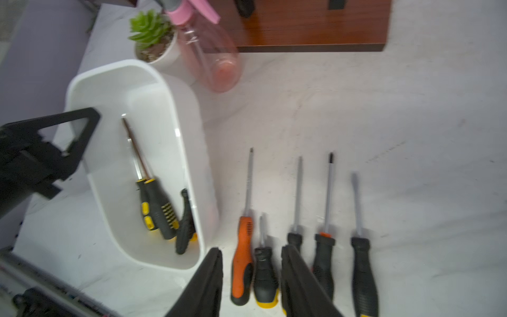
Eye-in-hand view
### Dragging the mouse pointer from the flat-blade screwdriver at <324, 240> to the potted succulent at <157, 51> in this image, which way would it move, right or left?
left

### Which side of the potted succulent at <157, 51>, right or left as the camera sees it, would you poke so that it slides closer to the flat-blade screwdriver at <324, 240>?
left

